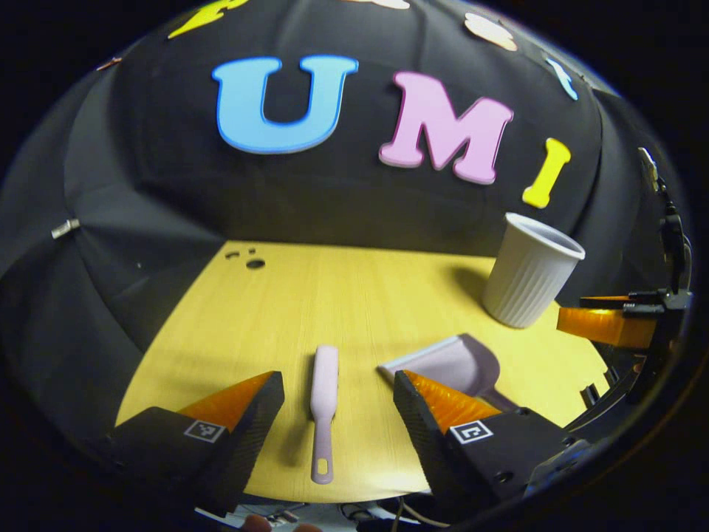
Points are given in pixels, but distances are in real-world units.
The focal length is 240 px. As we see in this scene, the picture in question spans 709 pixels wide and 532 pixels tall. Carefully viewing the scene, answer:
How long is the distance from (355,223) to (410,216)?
5.90 inches

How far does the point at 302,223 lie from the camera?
0.607 meters

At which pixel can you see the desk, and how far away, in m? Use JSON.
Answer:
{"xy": [335, 295], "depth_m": 0.523}

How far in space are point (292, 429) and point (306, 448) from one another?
3.9 centimetres

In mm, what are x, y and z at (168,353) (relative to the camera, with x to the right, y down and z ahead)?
(-333, 180, 299)

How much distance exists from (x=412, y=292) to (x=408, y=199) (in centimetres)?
26.4

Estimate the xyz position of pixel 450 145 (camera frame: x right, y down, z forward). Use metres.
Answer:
(0.233, -0.320, 0.458)

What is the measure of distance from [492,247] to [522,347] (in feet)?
1.318

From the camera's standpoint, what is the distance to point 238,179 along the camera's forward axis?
1.559 ft

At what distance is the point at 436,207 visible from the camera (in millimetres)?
596

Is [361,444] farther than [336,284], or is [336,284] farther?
[336,284]

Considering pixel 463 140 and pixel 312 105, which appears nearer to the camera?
pixel 312 105

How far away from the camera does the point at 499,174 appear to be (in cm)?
50.8

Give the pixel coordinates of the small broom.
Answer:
[323,399]

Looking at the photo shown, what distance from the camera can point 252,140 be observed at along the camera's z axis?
1.329 feet

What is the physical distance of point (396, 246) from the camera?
0.710 meters

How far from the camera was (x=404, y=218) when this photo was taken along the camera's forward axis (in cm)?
61.6

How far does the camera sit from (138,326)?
14.38 inches
